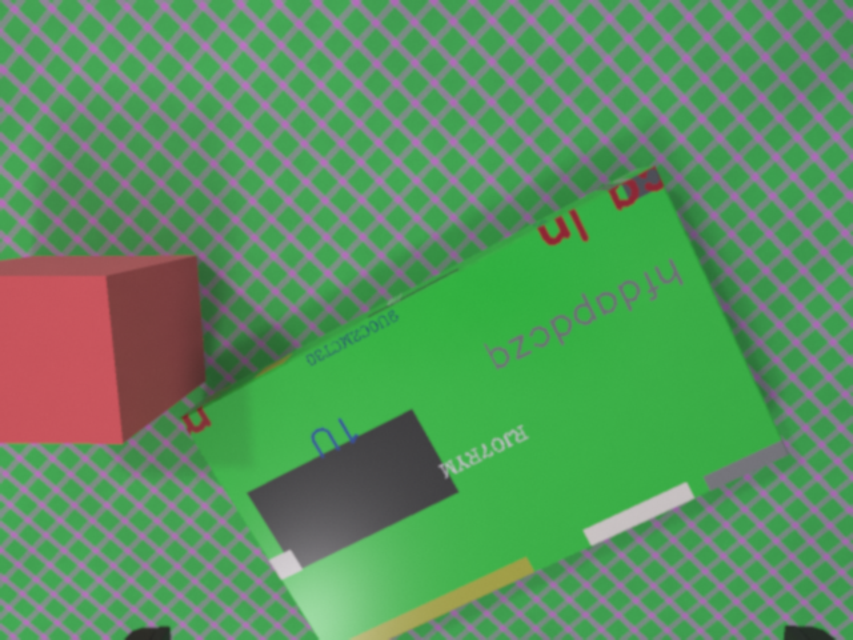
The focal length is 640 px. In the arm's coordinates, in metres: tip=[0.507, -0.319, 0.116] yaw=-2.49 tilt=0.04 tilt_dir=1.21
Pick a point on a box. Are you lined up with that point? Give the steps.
Box: pixel (491, 418)
Going straight down, the gripper lands at: (463, 435)
Offset right in the picture ≈ 0.010 m
Offset up in the picture ≈ 0.006 m
Picture right, in the arm's axes = (cos(yaw), sin(yaw)) = (cos(-2.49), sin(-2.49)) = (-0.795, -0.606)
Picture up, in the arm's axes = (-sin(yaw), cos(yaw)) = (0.606, -0.795)
Move = offset right * picture right + offset up * picture up = 0.010 * (-0.795, -0.606) + 0.006 * (0.606, -0.795) = (-0.004, -0.011) m
Goal = tip + move = (0.507, -0.319) + (-0.004, -0.011) = (0.503, -0.330) m
Distance to move = sqrt((-0.004)^2 + (-0.011)^2) = 0.012 m
Lined up (within 0.02 m)? 0.012 < 0.02, so yes
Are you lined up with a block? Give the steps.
Block: pixel (96, 346)
Going straight down, the gripper lands at: (463, 435)
Offset right in the picture ≈ -0.097 m
Offset up in the picture ≈ 0.039 m
Picture right, in the arm's axes = (cos(yaw), sin(yaw)) = (cos(-2.49), sin(-2.49)) = (-0.795, -0.606)
Picture up, in the arm's axes = (-sin(yaw), cos(yaw)) = (0.606, -0.795)
Move = offset right * picture right + offset up * picture up = -0.097 * (-0.795, -0.606) + 0.039 * (0.606, -0.795) = (0.101, 0.028) m
Goal = tip + move = (0.507, -0.319) + (0.101, 0.028) = (0.608, -0.291) m
Distance to move = sqrt(0.101^2 + 0.028^2) = 0.105 m
Lined up (within 0.02 m)? 0.105 >= 0.02, so no
